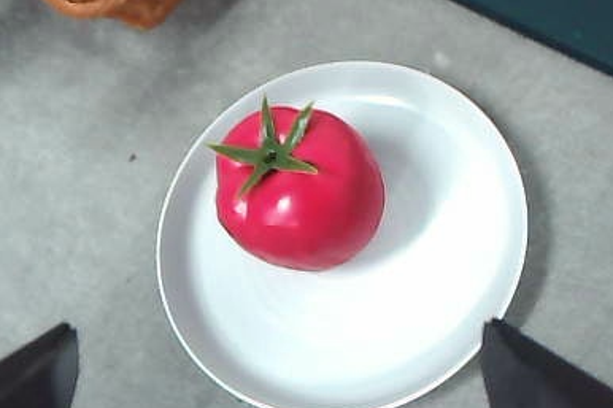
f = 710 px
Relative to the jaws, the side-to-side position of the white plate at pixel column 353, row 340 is 3.4 cm to the right.
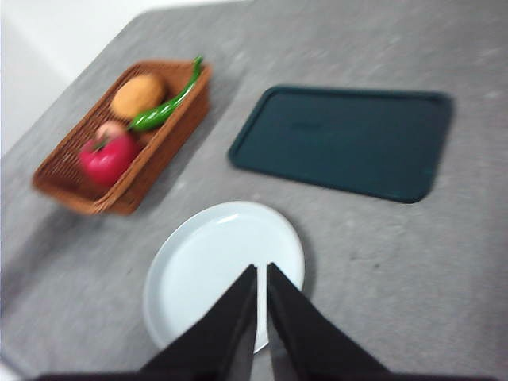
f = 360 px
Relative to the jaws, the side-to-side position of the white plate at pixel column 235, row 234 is 3.0 cm to the left.
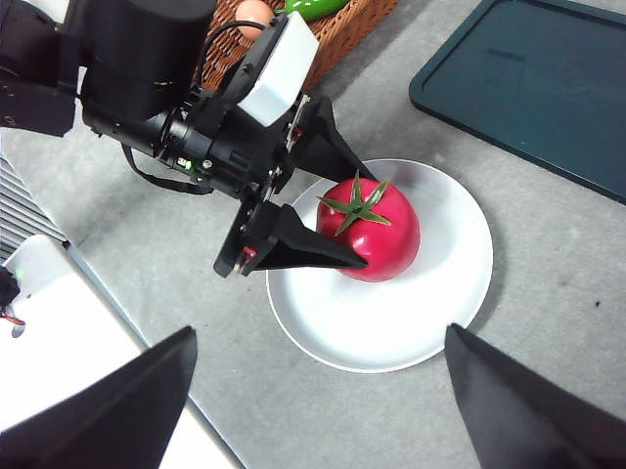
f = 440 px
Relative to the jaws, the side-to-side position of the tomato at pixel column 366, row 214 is 3.0 cm to the right.
